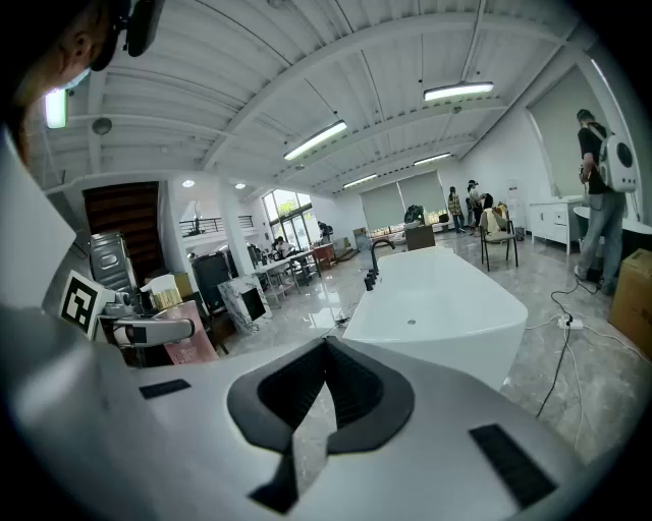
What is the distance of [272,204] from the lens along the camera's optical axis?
5.781 m

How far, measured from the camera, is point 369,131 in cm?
238.5

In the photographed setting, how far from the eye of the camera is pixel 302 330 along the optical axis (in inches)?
69.15

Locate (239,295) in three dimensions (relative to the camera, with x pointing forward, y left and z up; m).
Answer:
(1.912, 1.185, -0.451)

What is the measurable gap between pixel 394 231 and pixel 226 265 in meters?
5.277

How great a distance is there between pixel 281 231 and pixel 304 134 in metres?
4.053

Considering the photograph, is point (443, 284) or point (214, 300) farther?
point (214, 300)

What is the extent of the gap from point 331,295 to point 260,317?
1.199m

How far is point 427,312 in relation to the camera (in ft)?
3.837

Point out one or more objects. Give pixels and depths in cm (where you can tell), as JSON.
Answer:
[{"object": "bottle", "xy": [188, 345]}, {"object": "bathtub", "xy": [439, 305], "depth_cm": 117.8}]

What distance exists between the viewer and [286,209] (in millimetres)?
5612

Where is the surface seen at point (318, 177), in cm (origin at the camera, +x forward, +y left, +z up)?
(449.9, 27.4, 269.2)

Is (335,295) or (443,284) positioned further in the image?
(335,295)

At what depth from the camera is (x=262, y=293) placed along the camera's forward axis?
220.4 centimetres

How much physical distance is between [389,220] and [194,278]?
19.048ft

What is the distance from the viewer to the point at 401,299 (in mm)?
1515

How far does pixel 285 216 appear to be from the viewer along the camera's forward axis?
5674 mm

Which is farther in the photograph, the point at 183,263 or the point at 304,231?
the point at 304,231
